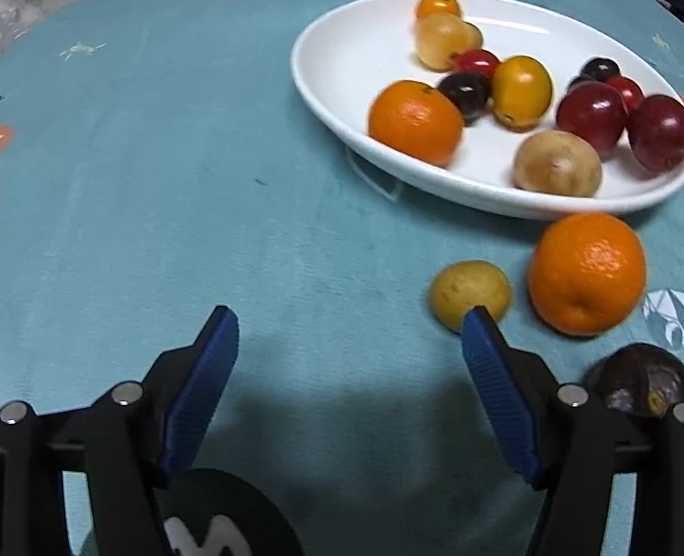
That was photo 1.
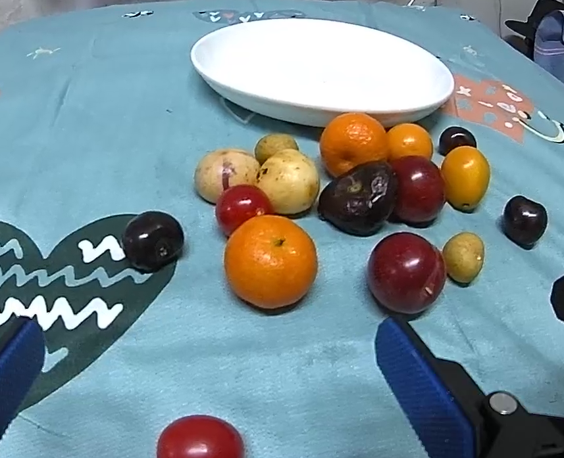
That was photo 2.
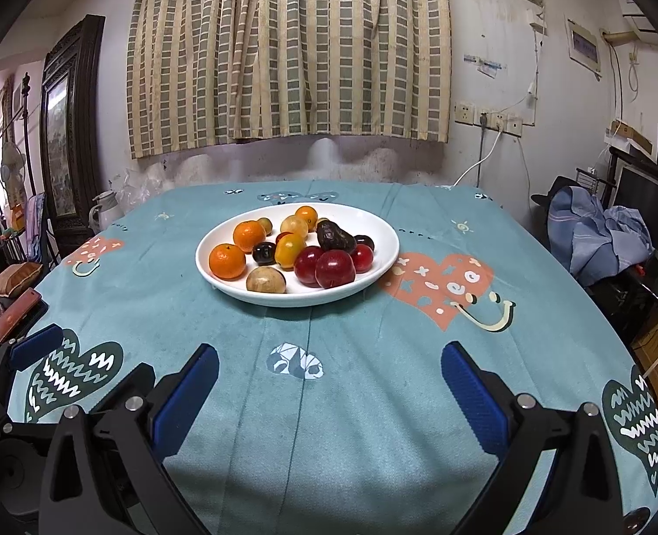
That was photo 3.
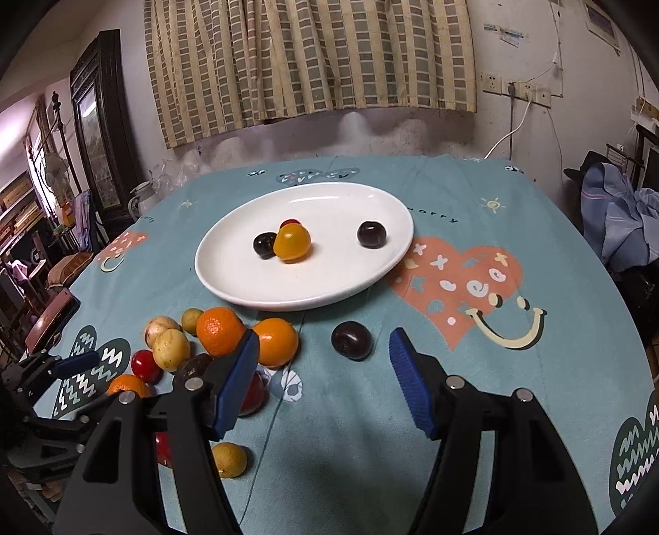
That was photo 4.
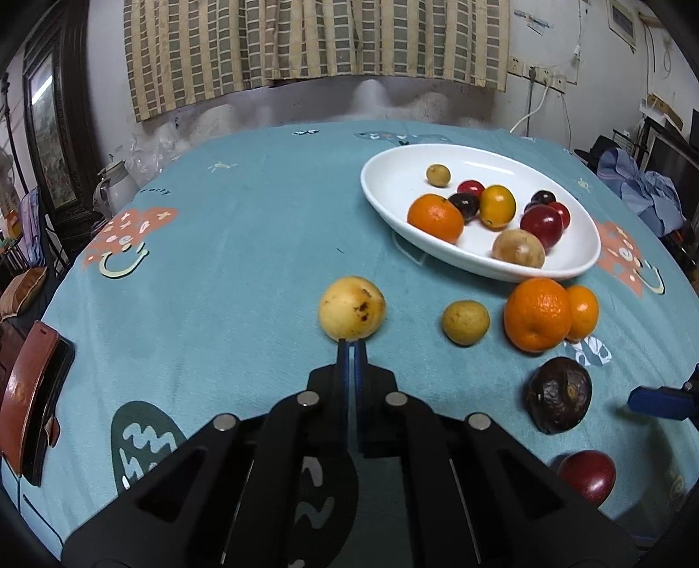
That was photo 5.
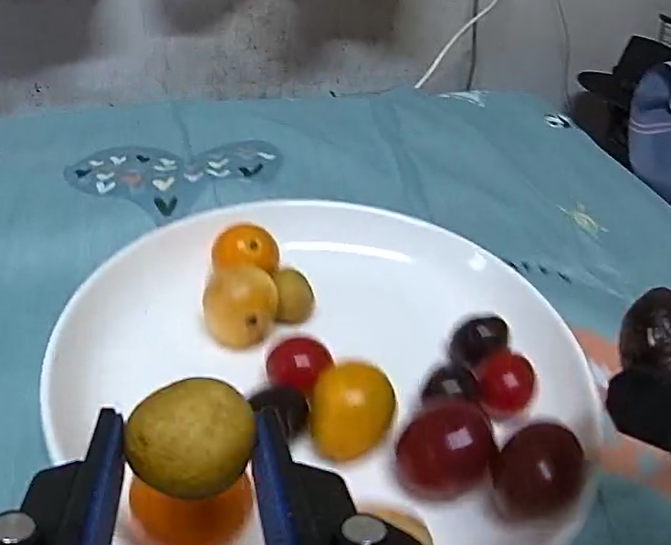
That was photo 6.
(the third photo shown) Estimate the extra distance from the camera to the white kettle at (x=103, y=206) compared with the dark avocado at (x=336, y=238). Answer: about 48.6 cm
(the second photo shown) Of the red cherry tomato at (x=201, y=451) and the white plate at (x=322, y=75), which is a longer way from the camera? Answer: the white plate
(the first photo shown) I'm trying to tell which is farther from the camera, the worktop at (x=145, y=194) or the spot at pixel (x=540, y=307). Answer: the worktop at (x=145, y=194)
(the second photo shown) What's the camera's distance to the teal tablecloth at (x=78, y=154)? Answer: about 26.9 cm
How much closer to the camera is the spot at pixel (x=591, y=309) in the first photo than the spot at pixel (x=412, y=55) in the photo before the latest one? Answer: 51.4 cm
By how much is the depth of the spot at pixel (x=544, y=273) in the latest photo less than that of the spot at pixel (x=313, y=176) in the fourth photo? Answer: 11.3 cm
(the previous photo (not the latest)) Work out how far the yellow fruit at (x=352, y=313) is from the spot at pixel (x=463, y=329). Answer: about 6.3 cm
